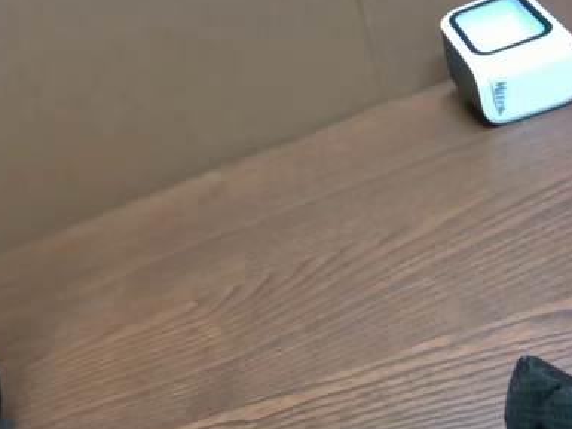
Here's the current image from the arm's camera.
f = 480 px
the depth at the surface at x=219, y=103 in m? Roughly is fine. Return JSON.
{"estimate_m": 0.60}
If you stretched a string from the surface at x=20, y=39 straight to the surface at x=317, y=180, how long would it be in m? Roughly is fine. Return JSON.
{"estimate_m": 0.39}
If I'm looking through this camera, how far away is the surface at x=485, y=91 in m? Roughly is fine. Return JSON.
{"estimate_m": 0.46}
depth from camera for the surface at x=20, y=39
(in m) Roughly is fine. Return JSON.
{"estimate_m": 0.54}
How far apart, point to point, are the surface at x=92, y=333 and the surface at x=195, y=251 in m? Roughly is fine. Return JSON.
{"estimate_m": 0.12}
I want to know how far the surface at x=195, y=251 is from the camera. (in m) Roughly is fine. Return JSON.
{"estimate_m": 0.48}
the surface at x=92, y=333 further from lens than the surface at x=394, y=156
Return JSON.
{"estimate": false}
How far is the surface at x=317, y=180 from where the picture was taken in m? Roughly is fine. Return JSON.
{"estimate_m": 0.51}
